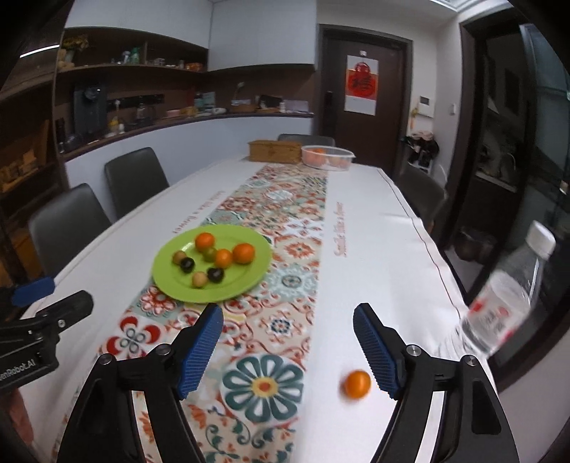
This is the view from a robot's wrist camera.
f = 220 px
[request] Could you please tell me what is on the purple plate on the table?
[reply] The plate is actually green, and it holds several round fruits, including some orange ones.
[request] Which of these is closer to the viewer: the spot at (x=346, y=386) or the cloth seen at (x=374, y=271)?
[reply] The spot at (x=346, y=386) sits closer.
[request] What's the camera depth reading for the loose orange seen at (x=357, y=383)?
[reply] I'd say 19.1 centimetres.
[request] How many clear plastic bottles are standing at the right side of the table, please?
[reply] There is one clear plastic bottle there.
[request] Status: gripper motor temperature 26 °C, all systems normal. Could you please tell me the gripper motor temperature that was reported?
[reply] The reported gripper motor temperature is 26 °C.
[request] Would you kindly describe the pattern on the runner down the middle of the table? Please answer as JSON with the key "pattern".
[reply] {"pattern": "floral tile-like patchwork"}
[request] the depth at the spot at (x=337, y=60)?
[reply] That's 163.2 centimetres.
[request] Which one is less deep in the scene, the spot at (x=317, y=100) or the spot at (x=141, y=394)?
[reply] The spot at (x=141, y=394) is nearer the lens.
